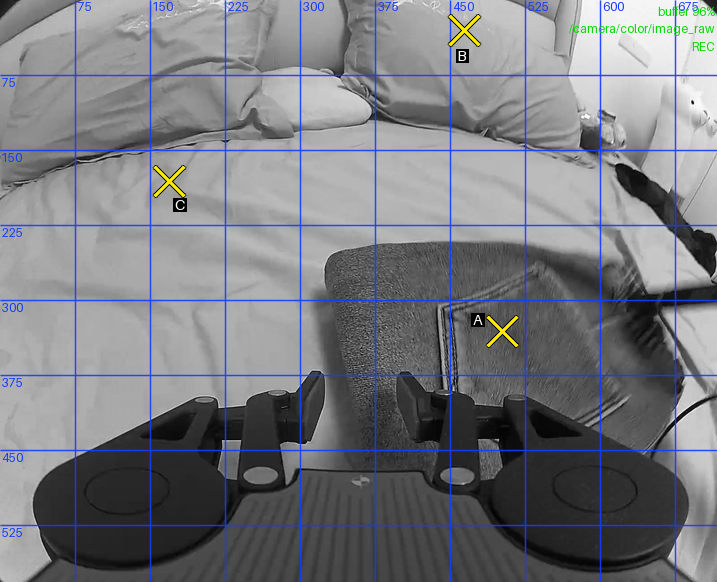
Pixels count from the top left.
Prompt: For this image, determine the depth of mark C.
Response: approx. 394 millimeters

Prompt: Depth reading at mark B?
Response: approx. 528 millimeters

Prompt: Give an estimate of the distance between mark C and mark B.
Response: approx. 669 millimeters

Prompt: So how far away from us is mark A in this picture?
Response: approx. 223 millimeters

